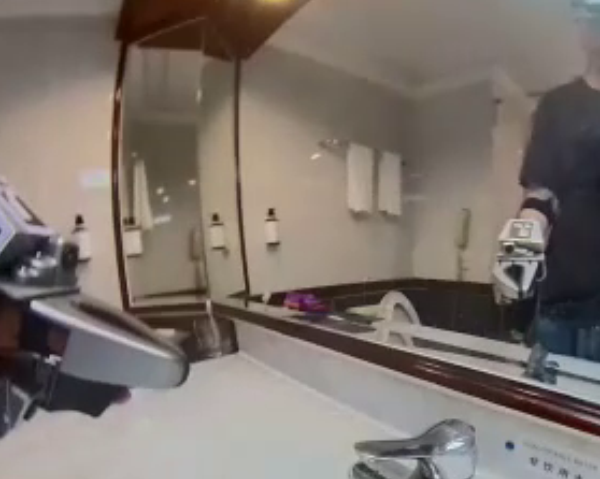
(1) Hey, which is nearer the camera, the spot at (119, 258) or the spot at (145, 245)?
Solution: spot at (119, 258)
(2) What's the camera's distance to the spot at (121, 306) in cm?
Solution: 123
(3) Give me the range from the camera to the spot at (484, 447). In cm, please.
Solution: 27
